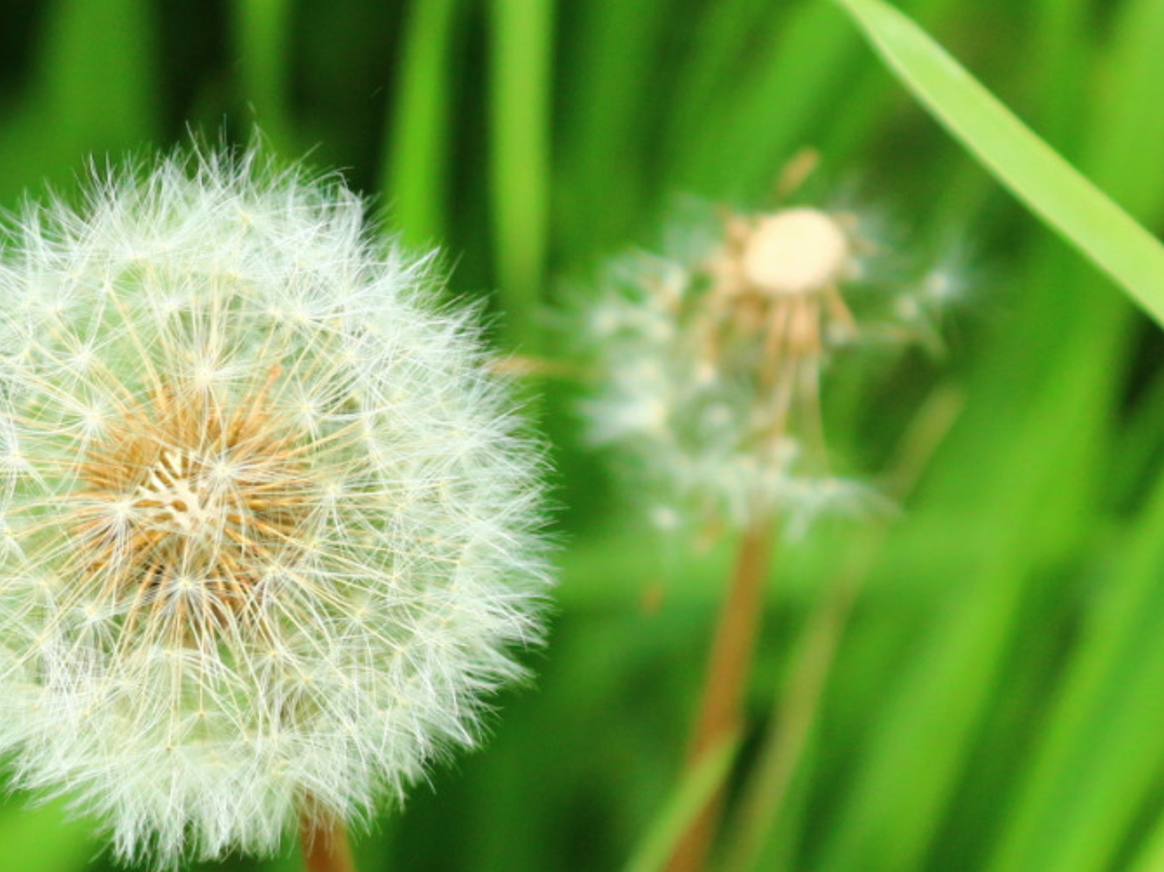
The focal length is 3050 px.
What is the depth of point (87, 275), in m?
0.199
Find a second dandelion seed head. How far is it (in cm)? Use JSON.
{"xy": [745, 357], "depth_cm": 22.4}
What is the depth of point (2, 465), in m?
0.196
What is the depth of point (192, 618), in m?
0.188
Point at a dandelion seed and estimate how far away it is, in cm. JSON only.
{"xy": [200, 505], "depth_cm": 18.6}
